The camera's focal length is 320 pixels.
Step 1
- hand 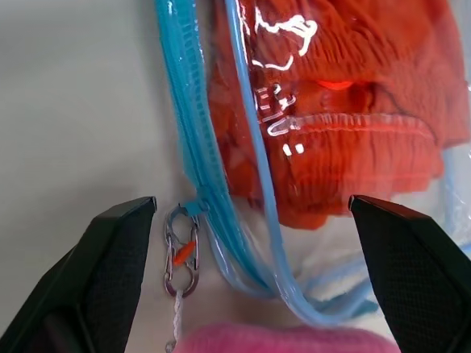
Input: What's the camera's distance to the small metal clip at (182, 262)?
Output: approx. 117 mm
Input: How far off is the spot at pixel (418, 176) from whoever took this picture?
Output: approx. 139 mm
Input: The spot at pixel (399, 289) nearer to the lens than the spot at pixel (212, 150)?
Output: yes
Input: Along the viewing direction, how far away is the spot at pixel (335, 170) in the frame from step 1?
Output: approx. 118 mm
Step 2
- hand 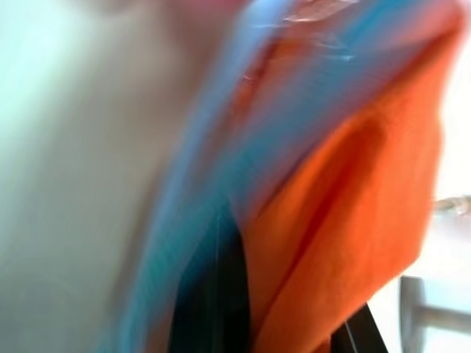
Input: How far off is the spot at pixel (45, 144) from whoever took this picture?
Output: approx. 92 mm
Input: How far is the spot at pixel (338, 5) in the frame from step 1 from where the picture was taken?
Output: approx. 123 mm
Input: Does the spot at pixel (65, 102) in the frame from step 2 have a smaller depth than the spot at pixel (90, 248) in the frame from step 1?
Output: no
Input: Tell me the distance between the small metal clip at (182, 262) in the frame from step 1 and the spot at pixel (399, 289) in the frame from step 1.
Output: approx. 72 mm
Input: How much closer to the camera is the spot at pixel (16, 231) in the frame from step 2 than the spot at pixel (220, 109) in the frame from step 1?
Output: 25 mm
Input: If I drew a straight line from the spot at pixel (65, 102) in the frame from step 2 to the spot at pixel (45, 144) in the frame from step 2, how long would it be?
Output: approx. 15 mm
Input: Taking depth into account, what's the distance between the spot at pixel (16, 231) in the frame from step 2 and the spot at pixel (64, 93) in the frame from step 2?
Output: approx. 44 mm
